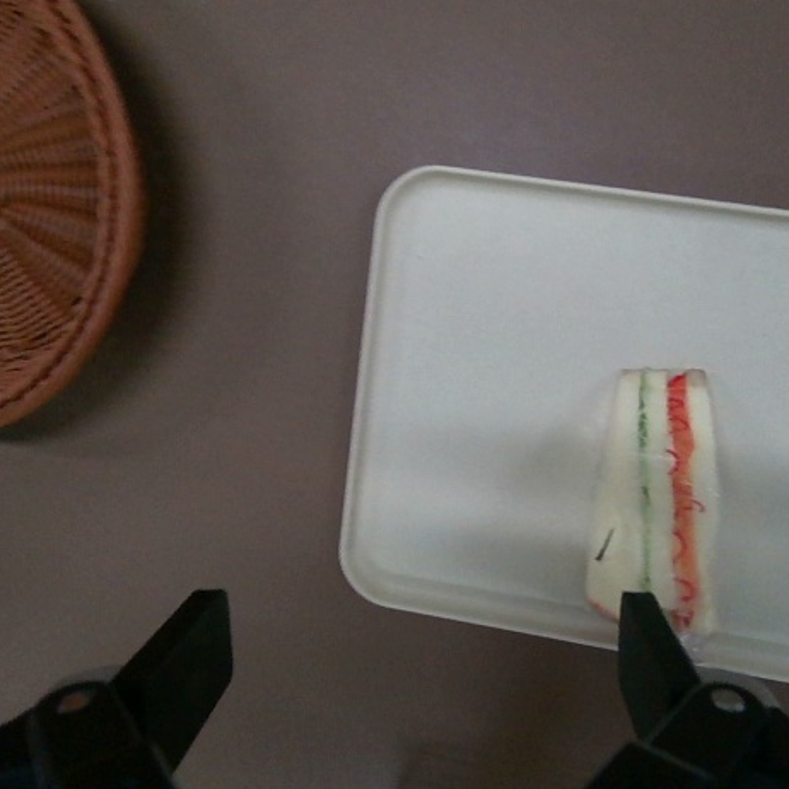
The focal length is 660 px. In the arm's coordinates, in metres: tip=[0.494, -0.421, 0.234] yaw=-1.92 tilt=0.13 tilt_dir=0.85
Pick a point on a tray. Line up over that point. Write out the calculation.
Tray: at (492, 381)
Where the gripper would land: (506, 430)
Gap right in the image: about -0.007 m
Gap up in the image: about 0.029 m
Image right, in the arm's axes = (cos(yaw), sin(yaw)) = (cos(-1.92), sin(-1.92)) = (-0.342, -0.940)
Image up, in the arm's axes = (-sin(yaw), cos(yaw)) = (0.940, -0.342)
Move = gap right * image right + gap up * image up = -0.007 * (-0.342, -0.940) + 0.029 * (0.940, -0.342) = (0.030, -0.003) m
Goal = tip + move = (0.494, -0.421) + (0.030, -0.003) = (0.524, -0.424) m
Length of the move = sqrt(0.030^2 + (-0.003)^2) = 0.030 m
Already lined up (within 0.02 m)? 0.030 >= 0.02, so no
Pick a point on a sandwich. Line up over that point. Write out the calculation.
Sandwich: at (660, 497)
Where the gripper would land: (506, 430)
Gap right in the image: about 0.084 m
Gap up in the image: about -0.028 m
Image right, in the arm's axes = (cos(yaw), sin(yaw)) = (cos(-1.92), sin(-1.92)) = (-0.342, -0.940)
Image up, in the arm's axes = (-sin(yaw), cos(yaw)) = (0.940, -0.342)
Move = gap right * image right + gap up * image up = 0.084 * (-0.342, -0.940) + (-0.028) * (0.940, -0.342) = (-0.055, -0.069) m
Goal = tip + move = (0.494, -0.421) + (-0.055, -0.069) = (0.439, -0.490) m
Length of the move = sqrt((-0.055)^2 + (-0.069)^2) = 0.088 m
Already lined up (within 0.02 m)? 0.088 >= 0.02, so no
